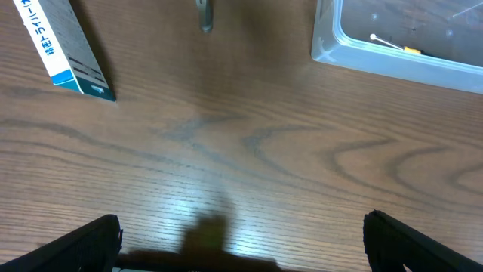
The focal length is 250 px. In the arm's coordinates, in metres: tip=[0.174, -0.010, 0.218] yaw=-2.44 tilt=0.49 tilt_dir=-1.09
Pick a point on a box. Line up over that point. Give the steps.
Box: pixel (49, 18)
Going straight down, the gripper lands at: (222, 165)
Gap right in the image ~ -0.175 m
Gap up in the image ~ 0.151 m
Image right, in the arm's axes = (cos(yaw), sin(yaw)) = (cos(-2.44), sin(-2.44)) = (-0.764, -0.645)
Image up, in the arm's axes = (-sin(yaw), cos(yaw)) = (0.645, -0.764)
Move = gap right * image right + gap up * image up = -0.175 * (-0.764, -0.645) + 0.151 * (0.645, -0.764) = (0.231, -0.002) m
New position = tip + move = (0.174, -0.010) + (0.231, -0.002) = (0.405, -0.012) m
Length of the move = sqrt(0.231**2 + (-0.002)**2) = 0.231 m
Lined up to begin with (within 0.02 m)? 0.231 >= 0.02, so no
